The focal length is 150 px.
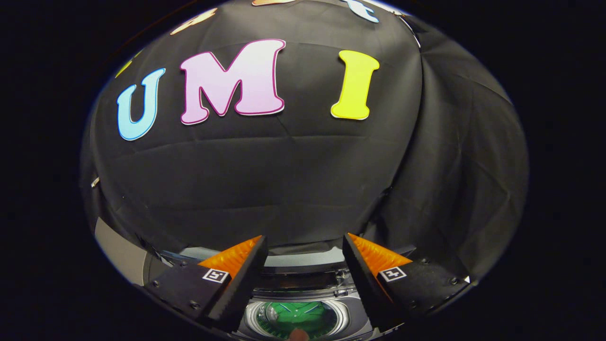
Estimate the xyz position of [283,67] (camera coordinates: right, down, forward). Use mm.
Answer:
(-73, -398, 373)

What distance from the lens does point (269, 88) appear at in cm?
40.9

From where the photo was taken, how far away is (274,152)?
553mm

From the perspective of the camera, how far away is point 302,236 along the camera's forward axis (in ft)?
2.696

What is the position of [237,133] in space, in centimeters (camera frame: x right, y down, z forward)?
(-23.8, -17.0, 48.1)

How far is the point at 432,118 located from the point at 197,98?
92.4 centimetres

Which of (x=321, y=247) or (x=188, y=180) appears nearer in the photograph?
(x=188, y=180)

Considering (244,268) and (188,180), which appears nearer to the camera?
(244,268)

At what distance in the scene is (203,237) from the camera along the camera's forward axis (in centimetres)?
71.0

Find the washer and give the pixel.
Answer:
(303,284)

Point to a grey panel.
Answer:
(118, 253)

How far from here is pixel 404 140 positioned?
0.624 metres

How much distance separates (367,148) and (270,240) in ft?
2.424

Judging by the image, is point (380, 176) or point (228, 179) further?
point (380, 176)

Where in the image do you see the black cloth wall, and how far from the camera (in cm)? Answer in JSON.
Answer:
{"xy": [284, 180], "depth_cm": 62.8}

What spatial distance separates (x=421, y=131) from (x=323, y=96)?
1.573 feet

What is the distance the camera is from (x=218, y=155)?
0.508 metres

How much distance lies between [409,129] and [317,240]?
86.7 centimetres

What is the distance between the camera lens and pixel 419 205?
1.949ft

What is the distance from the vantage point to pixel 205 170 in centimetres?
52.6
